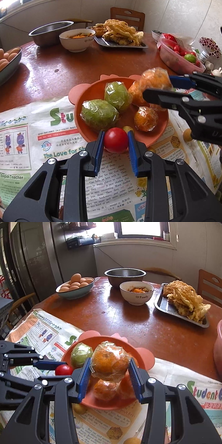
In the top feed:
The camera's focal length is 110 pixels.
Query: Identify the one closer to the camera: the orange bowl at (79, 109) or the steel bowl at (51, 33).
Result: the orange bowl
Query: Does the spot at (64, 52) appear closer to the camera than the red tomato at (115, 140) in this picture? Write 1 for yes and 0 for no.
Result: 0
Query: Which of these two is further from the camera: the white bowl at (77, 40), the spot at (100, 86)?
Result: the white bowl at (77, 40)
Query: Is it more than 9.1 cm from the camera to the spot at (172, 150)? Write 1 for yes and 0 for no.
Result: 1
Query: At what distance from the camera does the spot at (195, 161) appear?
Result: 140 mm
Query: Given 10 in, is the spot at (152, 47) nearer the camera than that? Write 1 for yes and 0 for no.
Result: 0
